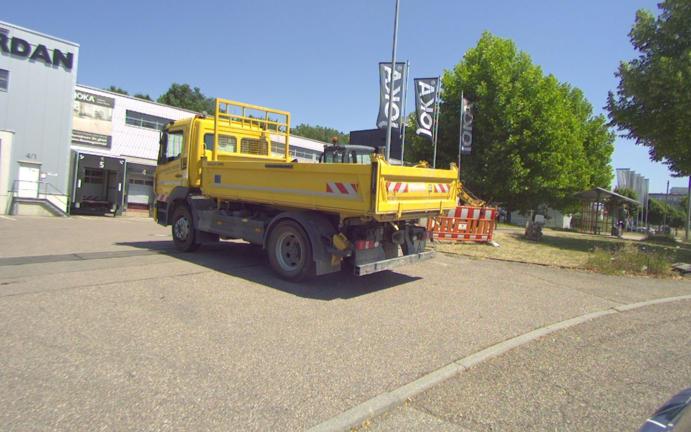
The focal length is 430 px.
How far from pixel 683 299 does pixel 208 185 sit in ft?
27.4

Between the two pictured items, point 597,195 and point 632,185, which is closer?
point 597,195

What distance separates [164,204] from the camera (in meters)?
9.62

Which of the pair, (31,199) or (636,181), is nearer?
(31,199)

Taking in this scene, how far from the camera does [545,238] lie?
49.0 feet

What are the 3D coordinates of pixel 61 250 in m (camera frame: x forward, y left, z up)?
(7.77, 5.32, -0.62)

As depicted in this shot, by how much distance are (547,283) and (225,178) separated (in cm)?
605

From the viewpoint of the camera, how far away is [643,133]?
14.9 m

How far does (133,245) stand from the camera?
8.99 meters

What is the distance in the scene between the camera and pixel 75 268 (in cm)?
642

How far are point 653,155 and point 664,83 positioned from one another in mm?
4442

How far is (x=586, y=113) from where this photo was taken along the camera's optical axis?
1232 inches

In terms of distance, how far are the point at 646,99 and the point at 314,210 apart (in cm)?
1444

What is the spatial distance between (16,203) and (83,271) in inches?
959

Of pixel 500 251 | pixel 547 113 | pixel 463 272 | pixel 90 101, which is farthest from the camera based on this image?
pixel 90 101

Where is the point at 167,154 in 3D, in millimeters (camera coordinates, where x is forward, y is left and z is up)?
(9219, 3908, 1297)

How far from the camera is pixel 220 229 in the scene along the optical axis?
796 cm

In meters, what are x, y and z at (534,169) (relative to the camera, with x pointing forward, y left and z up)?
(24.65, -10.29, 2.44)

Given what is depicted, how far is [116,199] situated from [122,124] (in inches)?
282

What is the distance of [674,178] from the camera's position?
23.0 meters

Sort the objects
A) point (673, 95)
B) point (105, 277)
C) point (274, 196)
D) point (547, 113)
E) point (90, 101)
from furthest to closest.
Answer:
1. point (90, 101)
2. point (547, 113)
3. point (673, 95)
4. point (274, 196)
5. point (105, 277)

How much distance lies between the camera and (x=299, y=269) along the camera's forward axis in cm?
665

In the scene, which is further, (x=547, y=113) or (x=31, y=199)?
(x=31, y=199)
